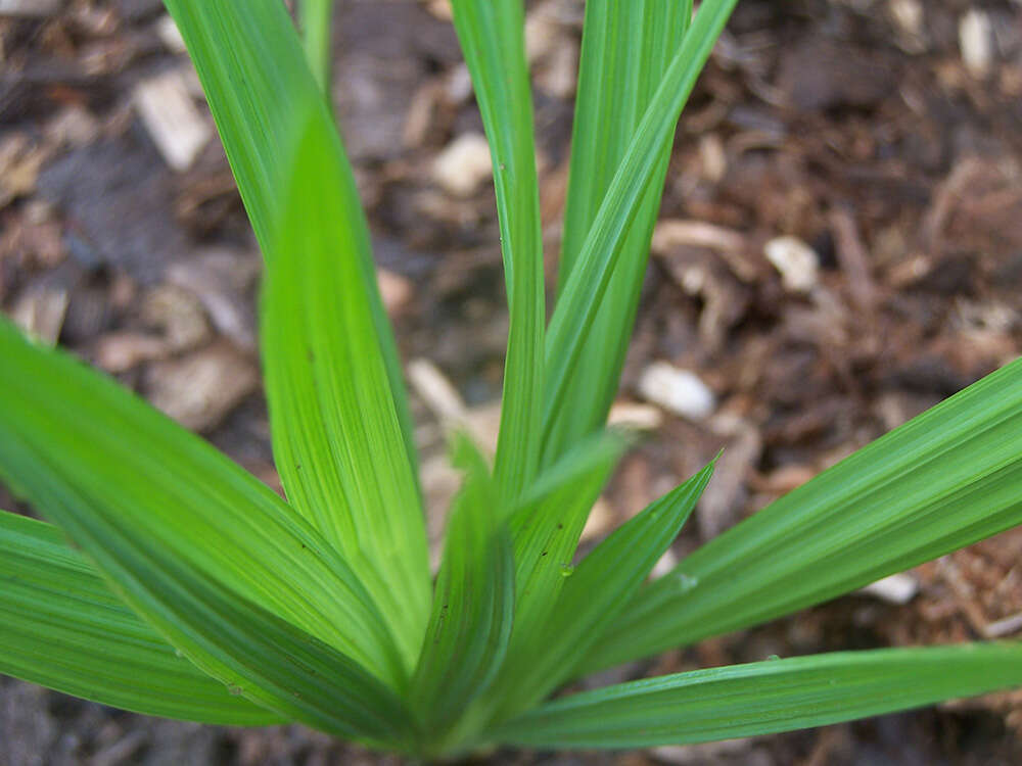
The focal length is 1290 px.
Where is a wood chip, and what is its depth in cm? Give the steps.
Position in the image: (201, 385)
Opposite edges: (148, 398), (258, 371)
Apparent span = sqrt((258 - 148)^2 + (398 - 371)^2) = 113 px
Real span ≈ 3.3 cm
Distance = focal length * real span / apparent span = 1290 * 3.3 / 113 = 37.7 cm
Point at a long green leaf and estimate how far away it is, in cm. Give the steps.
Position in the image: (338, 392)
Opposite edges: (297, 118), (408, 670)
Apparent span = sqrt((408 - 297)^2 + (670 - 118)^2) = 563 px
Real span ≈ 10.0 cm
Distance = focal length * real span / apparent span = 1290 * 10.0 / 563 = 22.9 cm
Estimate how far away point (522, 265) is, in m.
0.23
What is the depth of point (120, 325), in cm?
38.3
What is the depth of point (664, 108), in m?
0.24
